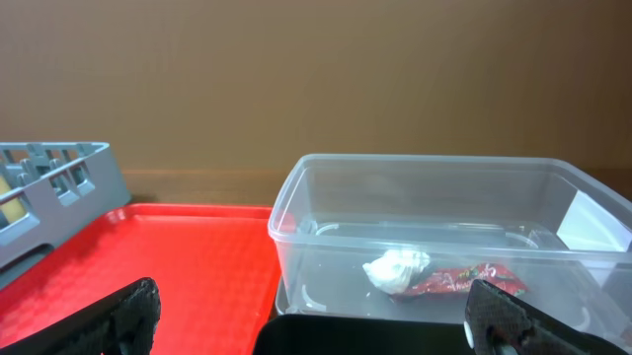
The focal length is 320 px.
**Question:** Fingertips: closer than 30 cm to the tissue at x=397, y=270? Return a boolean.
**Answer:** true

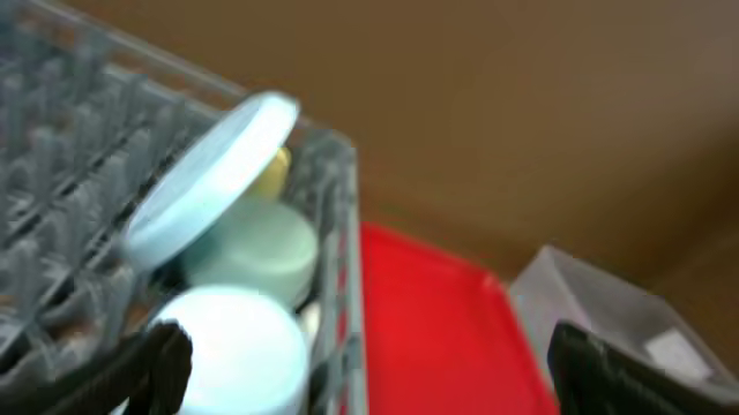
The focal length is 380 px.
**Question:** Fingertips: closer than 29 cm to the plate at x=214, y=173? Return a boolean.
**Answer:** true

